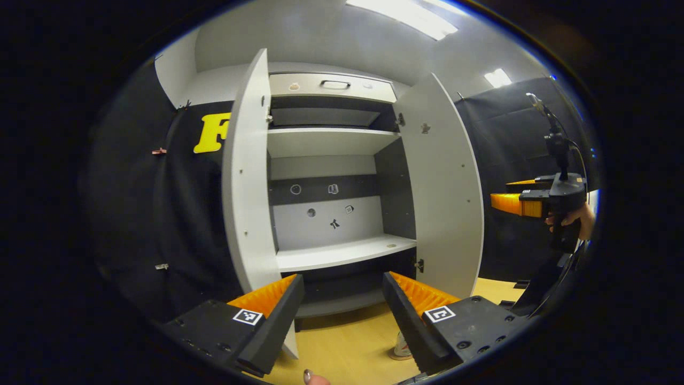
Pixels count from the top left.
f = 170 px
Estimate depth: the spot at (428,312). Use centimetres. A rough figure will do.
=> 7cm
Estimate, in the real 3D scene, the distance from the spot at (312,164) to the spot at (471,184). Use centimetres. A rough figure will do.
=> 62cm
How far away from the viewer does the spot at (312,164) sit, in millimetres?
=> 742mm
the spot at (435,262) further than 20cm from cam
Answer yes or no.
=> yes
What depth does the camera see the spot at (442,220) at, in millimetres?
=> 432mm
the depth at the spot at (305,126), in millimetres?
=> 740mm
